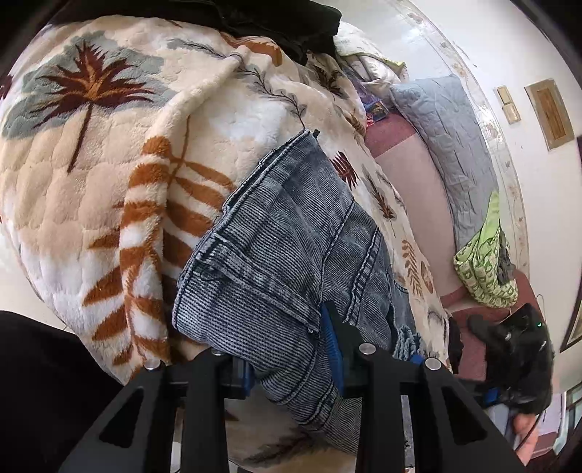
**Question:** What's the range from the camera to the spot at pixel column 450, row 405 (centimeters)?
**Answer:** Its depth is about 5 centimeters.

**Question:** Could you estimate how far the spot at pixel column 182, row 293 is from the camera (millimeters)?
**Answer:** Approximately 78 millimeters.

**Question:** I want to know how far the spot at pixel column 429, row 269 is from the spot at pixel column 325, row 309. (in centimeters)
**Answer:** Looks like 73 centimeters.

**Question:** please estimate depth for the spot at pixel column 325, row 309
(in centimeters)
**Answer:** The spot at pixel column 325, row 309 sits about 11 centimeters away.

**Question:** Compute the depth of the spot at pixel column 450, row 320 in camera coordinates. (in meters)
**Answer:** Somewhere near 0.72 meters.

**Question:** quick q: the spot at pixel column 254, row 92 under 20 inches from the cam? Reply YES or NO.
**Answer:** YES

